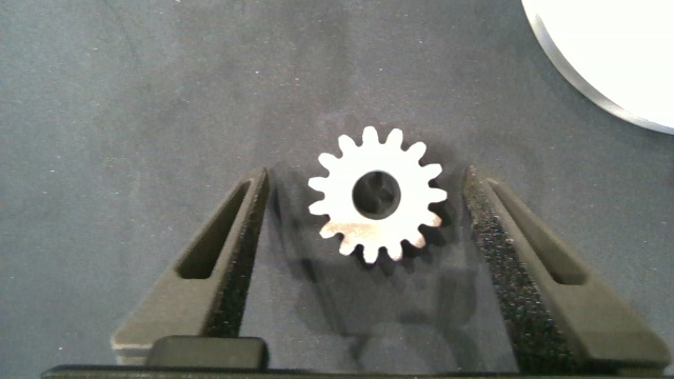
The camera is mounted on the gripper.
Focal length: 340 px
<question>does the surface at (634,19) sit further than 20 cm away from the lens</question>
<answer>No.</answer>
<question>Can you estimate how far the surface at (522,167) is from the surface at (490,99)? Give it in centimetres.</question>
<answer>2.9 cm.</answer>
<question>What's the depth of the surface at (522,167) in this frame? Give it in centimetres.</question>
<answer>13.1 cm.</answer>
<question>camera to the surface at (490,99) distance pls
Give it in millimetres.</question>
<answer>130 mm.</answer>
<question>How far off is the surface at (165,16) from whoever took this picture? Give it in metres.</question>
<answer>0.135 m.</answer>
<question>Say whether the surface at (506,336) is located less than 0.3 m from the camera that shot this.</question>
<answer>Yes.</answer>
